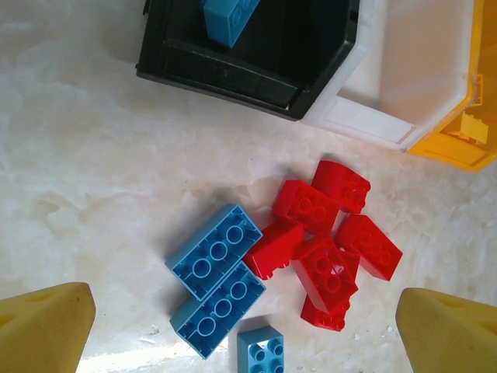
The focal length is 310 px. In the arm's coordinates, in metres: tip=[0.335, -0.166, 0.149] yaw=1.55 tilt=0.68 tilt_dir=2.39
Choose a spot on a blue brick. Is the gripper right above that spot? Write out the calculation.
Blue brick: at (200, 263)
Where the gripper would land: (153, 244)
Offset right in the image ≈ 0.029 m
Offset up in the image ≈ -0.013 m
Image right, in the arm's axes = (cos(yaw), sin(yaw)) = (cos(1.55), sin(1.55)) = (0.021, 1.000)
Image up, in the arm's axes = (-sin(yaw), cos(yaw)) = (-1.000, 0.021)
Move = offset right × image right + offset up × image up = 0.029 × (0.021, 1.000) + (-0.013) × (-1.000, 0.021) = (0.014, 0.029) m
Target = tip + move = (0.335, -0.166) + (0.014, 0.029) = (0.349, -0.137) m
Distance to move = √(0.014² + 0.029²) = 0.032 m
Lined up (within 0.02 m)? 0.032 ≥ 0.02, so no
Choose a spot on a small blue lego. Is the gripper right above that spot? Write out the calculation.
Small blue lego: at (261, 346)
Where the gripper would land: (153, 244)
Offset right in the image ≈ 0.077 m
Offset up in the image ≈ -0.079 m
Image right, in the arm's axes = (cos(yaw), sin(yaw)) = (cos(1.55), sin(1.55)) = (0.021, 1.000)
Image up, in the arm's axes = (-sin(yaw), cos(yaw)) = (-1.000, 0.021)
Move = offset right × image right + offset up × image up = 0.077 × (0.021, 1.000) + (-0.079) × (-1.000, 0.021) = (0.081, 0.075) m
Target = tip + move = (0.335, -0.166) + (0.081, 0.075) = (0.416, -0.091) m
Distance to move = √(0.081² + 0.075²) = 0.110 m
Lined up (within 0.02 m)? 0.110 ≥ 0.02, so no
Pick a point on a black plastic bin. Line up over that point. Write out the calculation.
Black plastic bin: at (293, 43)
Where the gripper would land: (153, 244)
Offset right in the image ≈ 0.099 m
Offset up in the image ≈ 0.153 m
Image right, in the arm's axes = (cos(yaw), sin(yaw)) = (cos(1.55), sin(1.55)) = (0.021, 1.000)
Image up, in the arm's axes = (-sin(yaw), cos(yaw)) = (-1.000, 0.021)
Move = offset right × image right + offset up × image up = 0.099 × (0.021, 1.000) + 0.153 × (-1.000, 0.021) = (-0.151, 0.102) m
Target = tip + move = (0.335, -0.166) + (-0.151, 0.102) = (0.184, -0.064) m
Distance to move = √((-0.151)² + 0.102²) = 0.182 m
Lined up to begin with (within 0.02 m)? 0.182 ≥ 0.02, so no
